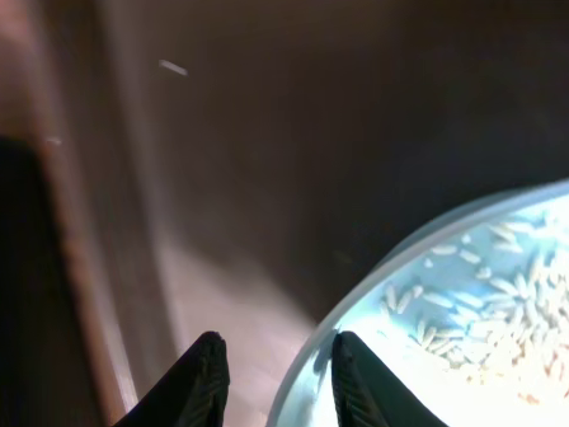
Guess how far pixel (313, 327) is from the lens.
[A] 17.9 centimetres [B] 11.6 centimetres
B
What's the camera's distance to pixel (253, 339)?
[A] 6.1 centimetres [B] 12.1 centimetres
B
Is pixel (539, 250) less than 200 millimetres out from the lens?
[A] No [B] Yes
B
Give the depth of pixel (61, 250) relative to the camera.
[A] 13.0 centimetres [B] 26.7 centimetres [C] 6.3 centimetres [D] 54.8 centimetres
A
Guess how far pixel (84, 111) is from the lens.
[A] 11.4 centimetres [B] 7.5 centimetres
A
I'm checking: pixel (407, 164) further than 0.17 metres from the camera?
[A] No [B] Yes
A
